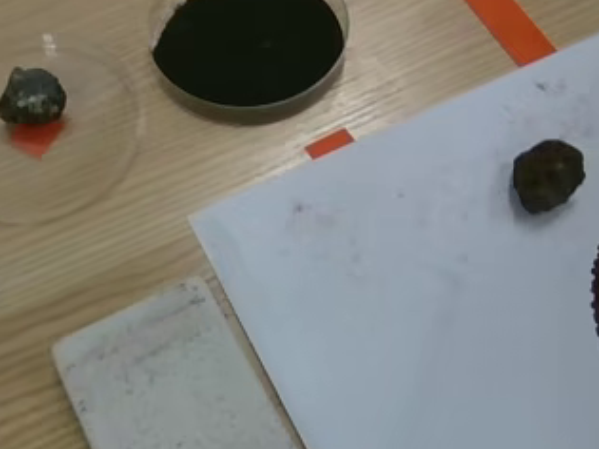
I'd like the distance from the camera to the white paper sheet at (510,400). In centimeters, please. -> 26.8 cm, roughly.
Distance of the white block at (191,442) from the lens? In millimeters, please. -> The white block at (191,442) sits about 245 mm away.
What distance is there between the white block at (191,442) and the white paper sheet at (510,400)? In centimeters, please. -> 11.3 cm or so.
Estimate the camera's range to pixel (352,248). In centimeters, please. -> Close to 29.4 cm.
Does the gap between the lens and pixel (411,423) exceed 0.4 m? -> no
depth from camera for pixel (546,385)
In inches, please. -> 10.7 in.
